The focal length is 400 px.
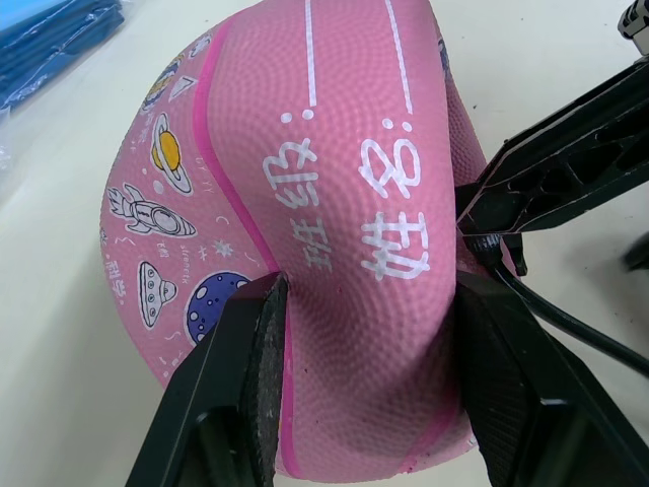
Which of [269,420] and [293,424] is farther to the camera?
[293,424]

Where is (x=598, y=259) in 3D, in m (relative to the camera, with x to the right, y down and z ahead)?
(0.142, 0.008, 0.204)

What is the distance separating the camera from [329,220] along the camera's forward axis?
0.074 meters

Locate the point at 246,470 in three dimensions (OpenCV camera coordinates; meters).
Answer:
(-0.012, 0.036, 0.063)

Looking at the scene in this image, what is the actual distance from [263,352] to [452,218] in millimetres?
45

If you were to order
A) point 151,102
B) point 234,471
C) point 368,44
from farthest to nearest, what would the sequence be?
1. point 151,102
2. point 368,44
3. point 234,471

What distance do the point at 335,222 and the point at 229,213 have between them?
0.035 metres

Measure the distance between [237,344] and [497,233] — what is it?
0.089m

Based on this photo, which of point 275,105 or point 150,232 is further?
point 150,232

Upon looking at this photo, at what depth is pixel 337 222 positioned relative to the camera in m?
0.073

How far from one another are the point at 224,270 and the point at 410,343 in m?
0.059

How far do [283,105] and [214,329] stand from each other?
0.143 ft

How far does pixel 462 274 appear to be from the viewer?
0.279 feet

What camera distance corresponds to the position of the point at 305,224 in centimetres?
7.8

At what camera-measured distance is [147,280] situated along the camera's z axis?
0.128 m

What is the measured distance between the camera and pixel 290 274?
0.299ft

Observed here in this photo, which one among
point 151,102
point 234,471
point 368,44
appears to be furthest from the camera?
point 151,102

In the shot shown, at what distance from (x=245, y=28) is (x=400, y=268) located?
69mm

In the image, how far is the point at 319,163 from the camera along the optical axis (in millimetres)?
72

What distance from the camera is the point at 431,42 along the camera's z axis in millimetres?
92

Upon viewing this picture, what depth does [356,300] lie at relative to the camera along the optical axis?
7.6 cm

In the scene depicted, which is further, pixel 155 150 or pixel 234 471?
pixel 155 150

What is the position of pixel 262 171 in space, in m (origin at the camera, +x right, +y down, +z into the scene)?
(-0.012, -0.014, 0.079)
